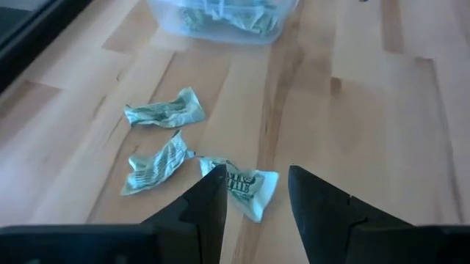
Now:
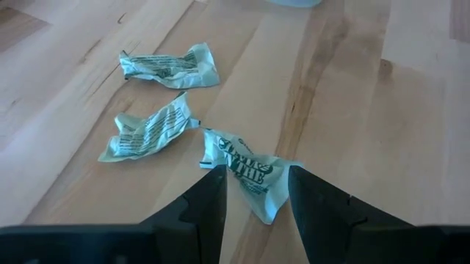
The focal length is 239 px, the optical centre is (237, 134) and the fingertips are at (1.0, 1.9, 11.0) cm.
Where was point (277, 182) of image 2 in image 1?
[261, 189]
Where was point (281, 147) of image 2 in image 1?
[261, 162]
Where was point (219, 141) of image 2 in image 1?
[211, 164]
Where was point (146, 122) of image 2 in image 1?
[154, 159]
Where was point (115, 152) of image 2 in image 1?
[133, 185]
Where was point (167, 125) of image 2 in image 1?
[170, 158]
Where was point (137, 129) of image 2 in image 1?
[147, 165]
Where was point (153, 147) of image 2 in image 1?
[161, 177]
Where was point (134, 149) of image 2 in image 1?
[147, 181]
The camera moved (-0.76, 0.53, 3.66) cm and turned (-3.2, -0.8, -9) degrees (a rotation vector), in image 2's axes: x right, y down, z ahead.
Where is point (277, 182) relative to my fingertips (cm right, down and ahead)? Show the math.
Same point in image 1: (261, 189)
Lens distortion: small
Corrected for the turn = (261, 189) rotated by (3.2, 0.8, 9) degrees = (256, 179)
Parallax in x = 256 - 277 = -21 px
Pixels from centre = 256 - 237 = 19 px
Depth = (focal length · move right - pixels from centre · move ahead) / parallax = (239 · (-0.76) - 19 · 3.66) / (-21) = (-181.64 - 69.54) / (-21) = -251.18 / (-21) = 12.0 cm
Right of the camera = (x - centre x) · depth / focal length = (277 - 237) · 12.0 / 239 = 2.0 cm
Down from the camera = (y - centre y) · depth / focal length = (182 - 134) · 12.0 / 239 = 2.4 cm
From the fingertips = (right, down, depth) - fingertips = (2.0, 2.4, 12.0) - (1.0, 1.9, 11.0) = (1.0, 0.5, 1.0) cm
Is that point where the fingertips would close? maybe
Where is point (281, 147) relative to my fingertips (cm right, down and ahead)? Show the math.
Same point in image 1: (261, 162)
Lens distortion: small
Corrected for the turn = (261, 162) rotated by (3.2, 0.8, 9) degrees = (261, 152)
Parallax in x = 261 - 281 = -20 px
Pixels from centre = 261 - 237 = 24 px
Depth = (focal length · move right - pixels from centre · move ahead) / parallax = (239 · (-0.76) - 24 · 3.66) / (-20) = (-181.64 - 87.84) / (-20) = -269.48 / (-20) = 13.5 cm
Right of the camera = (x - centre x) · depth / focal length = (281 - 237) · 13.5 / 239 = 2.5 cm
Down from the camera = (y - centre y) · depth / focal length = (147 - 134) · 13.5 / 239 = 0.7 cm
From the fingertips = (right, down, depth) - fingertips = (2.5, 0.7, 13.5) - (1.0, 1.9, 11.0) = (1.5, -1.2, 2.5) cm
Is that point where the fingertips would close? no
